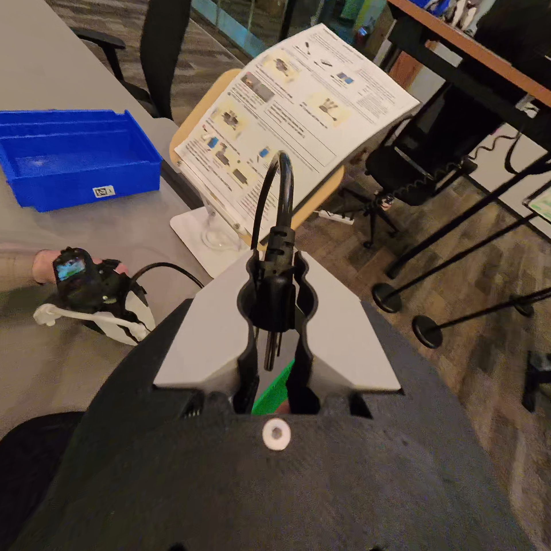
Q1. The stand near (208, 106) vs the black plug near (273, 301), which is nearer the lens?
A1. black plug

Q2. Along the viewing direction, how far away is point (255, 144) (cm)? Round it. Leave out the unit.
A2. 45

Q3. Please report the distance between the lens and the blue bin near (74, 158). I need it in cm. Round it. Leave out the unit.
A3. 62

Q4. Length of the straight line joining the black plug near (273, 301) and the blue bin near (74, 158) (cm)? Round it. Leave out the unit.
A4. 80

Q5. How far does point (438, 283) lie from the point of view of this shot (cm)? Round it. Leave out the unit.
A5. 204

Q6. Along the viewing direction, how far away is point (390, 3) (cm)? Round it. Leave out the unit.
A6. 110

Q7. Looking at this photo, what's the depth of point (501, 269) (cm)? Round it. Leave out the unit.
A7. 250

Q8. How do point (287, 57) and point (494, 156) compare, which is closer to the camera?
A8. point (287, 57)

